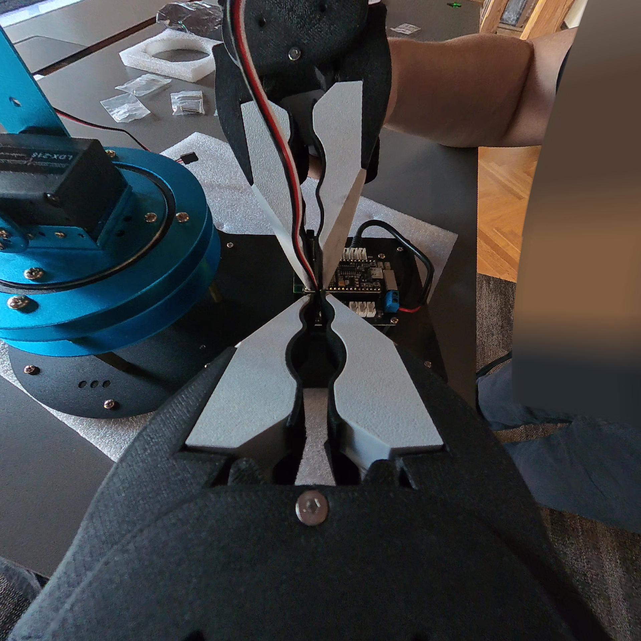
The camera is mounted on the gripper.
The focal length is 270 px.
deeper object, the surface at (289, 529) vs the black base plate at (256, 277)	black base plate at (256, 277)
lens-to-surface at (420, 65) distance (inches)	9.2
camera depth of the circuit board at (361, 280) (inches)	6.8
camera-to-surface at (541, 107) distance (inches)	10.9
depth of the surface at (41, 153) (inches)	4.3
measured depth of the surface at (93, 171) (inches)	4.5
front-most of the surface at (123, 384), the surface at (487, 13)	surface at (123, 384)
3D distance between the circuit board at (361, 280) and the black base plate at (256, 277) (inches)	3.2
